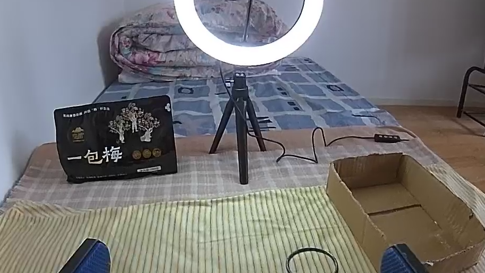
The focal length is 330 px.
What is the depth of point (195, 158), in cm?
68.7
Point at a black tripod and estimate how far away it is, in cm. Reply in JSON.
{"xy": [241, 97], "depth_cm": 61.6}
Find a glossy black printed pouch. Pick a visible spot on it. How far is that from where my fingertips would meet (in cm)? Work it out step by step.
Where the fingertips would meet: pixel (241, 236), depth ≈ 13.1 cm
Glossy black printed pouch: pixel (116, 141), depth ≈ 59.1 cm
Ahead = object depth - fingertip depth = 59.1 - 13.1 = 46.0 cm
Right of the fingertips ≈ -23.9 cm
Down from the fingertips ≈ -5.3 cm
Straight-line distance = √(ahead² + right² + down²) = √(46.0² + (-23.9)² + (-5.3)²) = 52.1 cm
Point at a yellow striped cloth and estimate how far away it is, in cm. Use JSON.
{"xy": [156, 241], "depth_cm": 45.6}
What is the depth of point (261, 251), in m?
0.444
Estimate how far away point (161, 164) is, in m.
0.620
